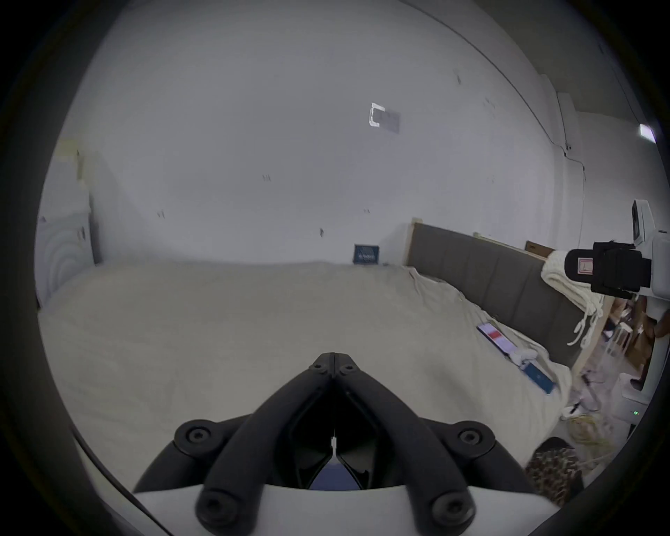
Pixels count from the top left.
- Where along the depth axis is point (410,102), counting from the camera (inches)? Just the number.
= 39.1
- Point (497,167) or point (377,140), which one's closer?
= point (377,140)
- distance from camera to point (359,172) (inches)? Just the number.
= 43.0
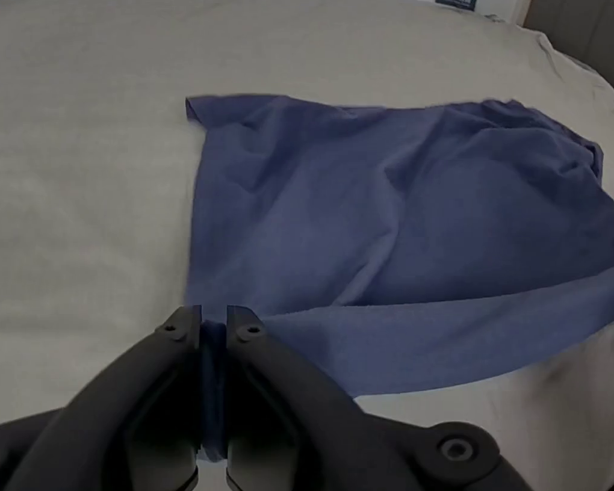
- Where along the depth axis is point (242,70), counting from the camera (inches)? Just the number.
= 16.3
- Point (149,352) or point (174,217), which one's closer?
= point (149,352)
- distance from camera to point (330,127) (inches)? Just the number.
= 13.2
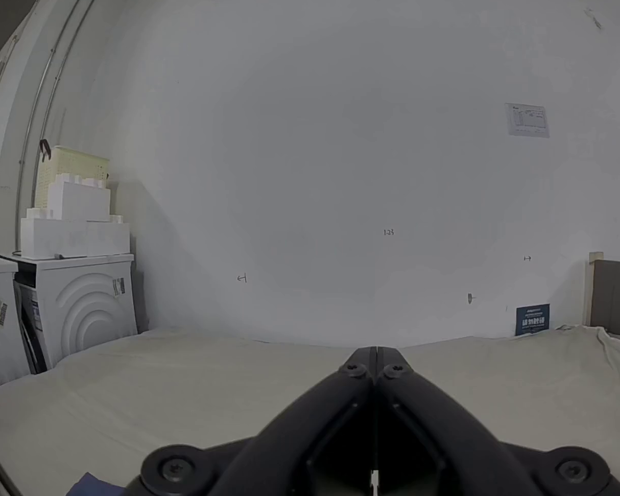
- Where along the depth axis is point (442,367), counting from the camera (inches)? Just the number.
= 32.6
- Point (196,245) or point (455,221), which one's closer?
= point (455,221)
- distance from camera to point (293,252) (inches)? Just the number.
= 48.3
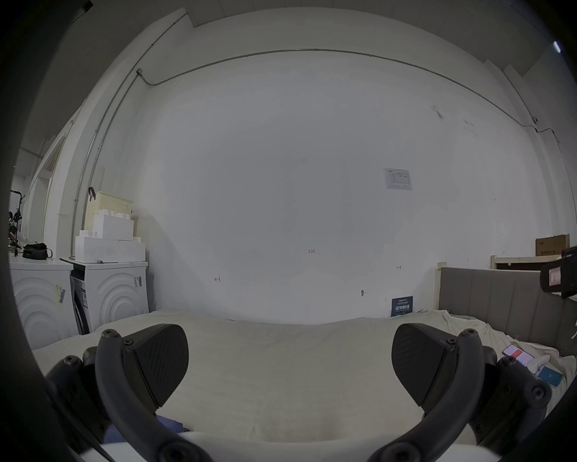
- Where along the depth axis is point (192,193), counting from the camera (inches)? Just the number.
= 50.9
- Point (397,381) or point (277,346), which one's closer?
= point (397,381)
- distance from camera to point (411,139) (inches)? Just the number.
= 47.5
